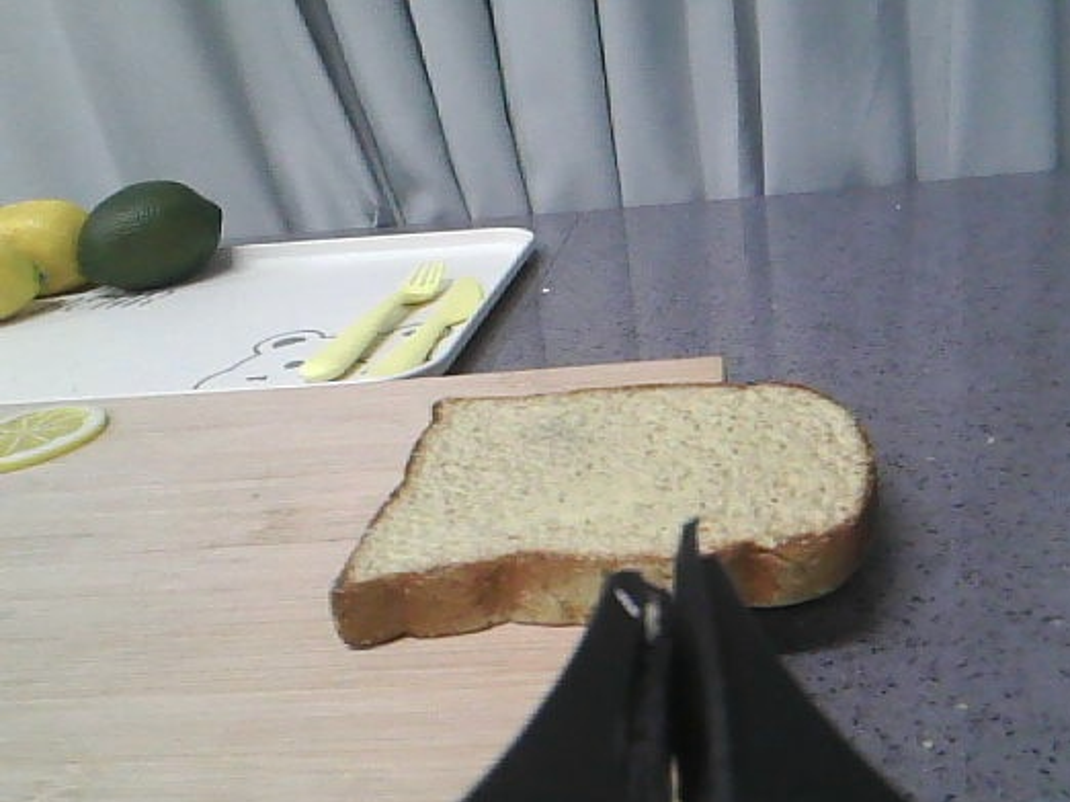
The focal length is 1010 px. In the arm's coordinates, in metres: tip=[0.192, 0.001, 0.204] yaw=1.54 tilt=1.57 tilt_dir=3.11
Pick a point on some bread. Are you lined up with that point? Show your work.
Bread: at (613, 495)
Where the gripper would land if lowered straight down: below the image
Offset right in the image ≈ -0.021 m
Offset up in the image ≈ 0.151 m
Image right, in the arm's axes = (cos(yaw), sin(yaw)) = (cos(1.54), sin(1.54)) = (0.031, 1.000)
Image up, in the arm's axes = (-sin(yaw), cos(yaw)) = (-1.000, 0.031)
Move = offset right × image right + offset up × image up = -0.021 × (0.031, 1.000) + 0.151 × (-1.000, 0.031) = (-0.152, -0.016) m
New position = tip + move = (0.192, 0.001) + (-0.152, -0.016) = (0.040, -0.015) m
Distance to move = √((-0.152)² + (-0.016)²) = 0.153 m
Lined up (within 0.02 m)? 0.153 ≥ 0.02, so no
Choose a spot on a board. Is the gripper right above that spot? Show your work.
Board: at (187, 638)
Where the gripper would land if lowered straight down: below the image
Offset right in the image ≈ -0.136 m
Offset up in the image ≈ 0.129 m
Image right, in the arm's axes = (cos(yaw), sin(yaw)) = (cos(1.54), sin(1.54)) = (0.031, 1.000)
Image up, in the arm's axes = (-sin(yaw), cos(yaw)) = (-1.000, 0.031)
Move = offset right × image right + offset up × image up = -0.136 × (0.031, 1.000) + 0.129 × (-1.000, 0.031) = (-0.133, -0.132) m
New position = tip + move = (0.192, 0.001) + (-0.133, -0.132) = (0.059, -0.131) m
Distance to move = √((-0.133)² + (-0.132)²) = 0.187 m
Lined up (within 0.02 m)? 0.187 ≥ 0.02, so no
